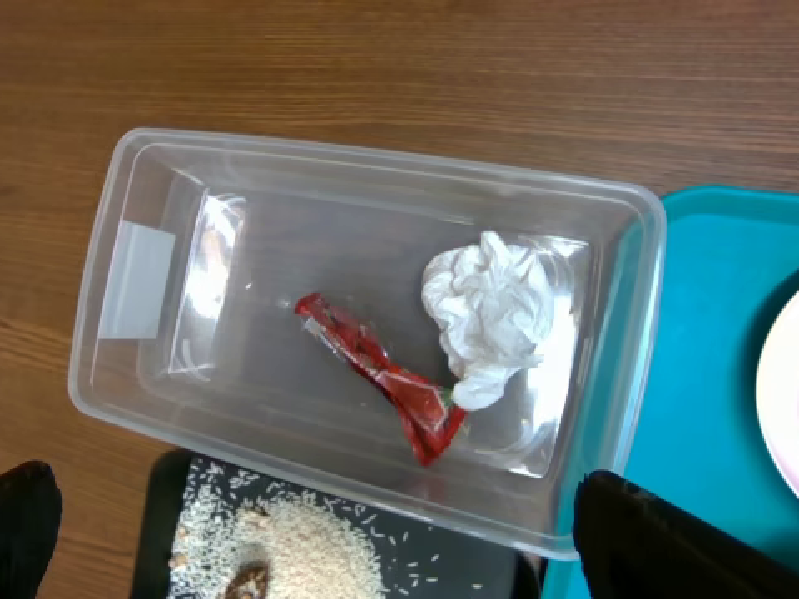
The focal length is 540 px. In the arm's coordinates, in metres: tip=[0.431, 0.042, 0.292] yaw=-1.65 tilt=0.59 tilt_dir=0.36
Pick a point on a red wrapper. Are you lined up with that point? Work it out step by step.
Red wrapper: pixel (430, 416)
Spot straight below the gripper: (430, 383)
Error right in the image ~ 0.000 m
Error up in the image ~ -0.022 m
Image right, in the arm's axes = (cos(yaw), sin(yaw)) = (cos(-1.65), sin(-1.65)) = (-0.079, -0.997)
Image up, in the arm's axes = (-sin(yaw), cos(yaw)) = (0.997, -0.079)
Move = error right * image right + error up * image up = 0.000 * (-0.079, -0.997) + (-0.022) * (0.997, -0.079) = (-0.022, 0.002) m
Target = tip + move = (0.431, 0.042) + (-0.022, 0.002) = (0.409, 0.044) m
Length of the move = sqrt((-0.022)**2 + 0.002**2) = 0.022 m
Lined up (within 0.02 m)? 0.022 >= 0.02, so no
